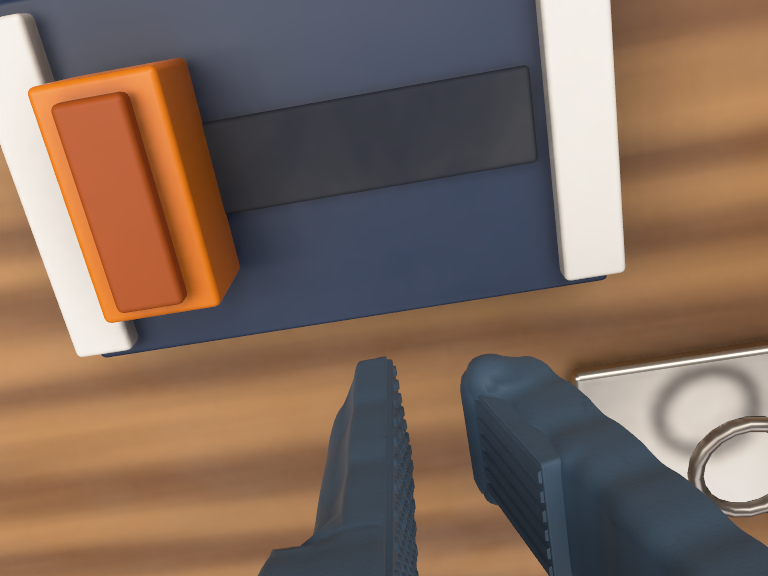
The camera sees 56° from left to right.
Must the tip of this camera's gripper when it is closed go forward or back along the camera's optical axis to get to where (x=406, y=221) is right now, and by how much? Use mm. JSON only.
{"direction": "forward", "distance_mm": 38}

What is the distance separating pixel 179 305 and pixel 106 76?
0.066 metres

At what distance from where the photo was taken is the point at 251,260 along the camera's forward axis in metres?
0.244

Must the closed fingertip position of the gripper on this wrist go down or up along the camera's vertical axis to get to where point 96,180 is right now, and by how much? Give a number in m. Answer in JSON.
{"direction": "up", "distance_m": 0.063}

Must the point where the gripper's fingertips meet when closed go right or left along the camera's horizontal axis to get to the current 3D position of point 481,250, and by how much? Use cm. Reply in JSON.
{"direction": "right", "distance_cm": 2.7}

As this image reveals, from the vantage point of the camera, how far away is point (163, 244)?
200mm

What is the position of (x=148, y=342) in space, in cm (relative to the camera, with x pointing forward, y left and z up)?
(25.5, 8.3, -1.9)

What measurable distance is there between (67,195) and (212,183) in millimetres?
43

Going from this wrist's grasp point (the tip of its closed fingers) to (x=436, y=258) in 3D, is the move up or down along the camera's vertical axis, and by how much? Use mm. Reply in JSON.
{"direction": "up", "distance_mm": 44}

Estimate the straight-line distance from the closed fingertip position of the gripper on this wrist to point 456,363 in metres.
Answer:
0.099

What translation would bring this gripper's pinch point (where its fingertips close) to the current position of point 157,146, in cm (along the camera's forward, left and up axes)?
(-0.4, 6.7, 7.3)

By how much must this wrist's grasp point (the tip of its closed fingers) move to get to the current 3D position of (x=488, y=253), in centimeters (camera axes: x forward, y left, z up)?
(4.1, -2.9, 4.6)

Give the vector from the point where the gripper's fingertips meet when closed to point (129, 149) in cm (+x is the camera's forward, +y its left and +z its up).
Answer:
(-1.0, 7.3, 7.1)

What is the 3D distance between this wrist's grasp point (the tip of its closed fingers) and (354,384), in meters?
0.024

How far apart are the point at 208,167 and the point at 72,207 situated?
0.137 feet

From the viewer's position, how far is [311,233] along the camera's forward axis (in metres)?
0.240

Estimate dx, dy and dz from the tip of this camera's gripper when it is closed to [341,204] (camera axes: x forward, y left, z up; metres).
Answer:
(0.036, 0.020, 0.061)

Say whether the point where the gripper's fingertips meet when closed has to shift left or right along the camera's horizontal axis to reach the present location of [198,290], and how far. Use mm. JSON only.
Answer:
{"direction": "left", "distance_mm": 60}

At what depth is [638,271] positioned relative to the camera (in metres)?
0.281

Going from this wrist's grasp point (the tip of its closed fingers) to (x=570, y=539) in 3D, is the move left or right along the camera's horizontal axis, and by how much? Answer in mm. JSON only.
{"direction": "right", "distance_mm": 33}
